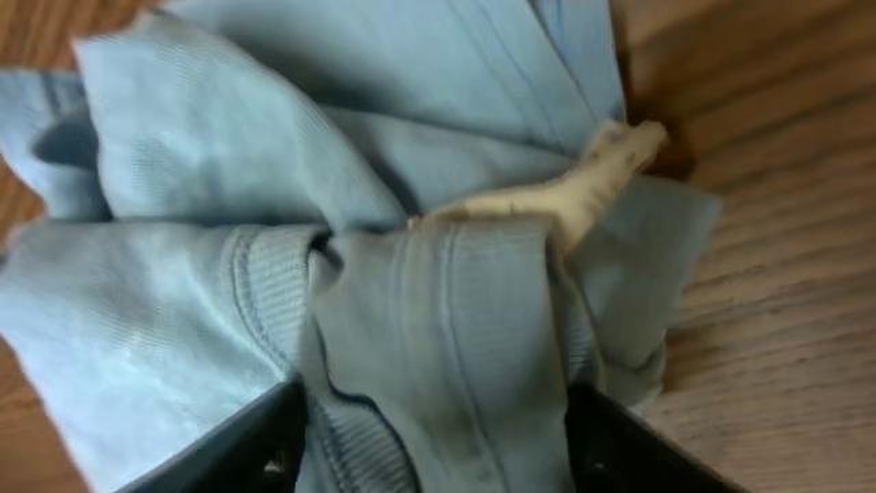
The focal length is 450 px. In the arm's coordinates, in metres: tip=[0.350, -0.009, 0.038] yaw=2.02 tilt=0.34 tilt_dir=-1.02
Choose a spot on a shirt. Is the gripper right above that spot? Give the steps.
Shirt: at (409, 206)
Where the gripper would land: (433, 407)
Gap right in the image ≈ -0.016 m
Gap up in the image ≈ 0.033 m
Image right, in the arm's axes = (cos(yaw), sin(yaw)) = (cos(2.02), sin(2.02)) = (-0.434, 0.901)
Image up, in the arm's axes = (-sin(yaw), cos(yaw)) = (-0.901, -0.434)
Move = gap right × image right + gap up × image up = -0.016 × (-0.434, 0.901) + 0.033 × (-0.901, -0.434) = (-0.023, -0.029) m
New position = tip + move = (0.350, -0.009) + (-0.023, -0.029) = (0.327, -0.038) m
Distance to move = √((-0.023)² + (-0.029)²) = 0.037 m
Lined up (within 0.02 m)? 0.037 ≥ 0.02, so no
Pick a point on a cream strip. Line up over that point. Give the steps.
Cream strip: at (601, 173)
Where the gripper would land: (433, 407)
Gap right in the image ≈ 0.026 m
Gap up in the image ≈ 0.046 m
Image right, in the arm's axes = (cos(yaw), sin(yaw)) = (cos(2.02), sin(2.02)) = (-0.434, 0.901)
Image up, in the arm's axes = (-sin(yaw), cos(yaw)) = (-0.901, -0.434)
Move = gap right × image right + gap up × image up = 0.026 × (-0.434, 0.901) + 0.046 × (-0.901, -0.434) = (-0.053, 0.003) m
New position = tip + move = (0.350, -0.009) + (-0.053, 0.003) = (0.297, -0.006) m
Distance to move = √((-0.053)² + 0.003²) = 0.053 m
Already lined up (within 0.02 m)? 0.053 ≥ 0.02, so no
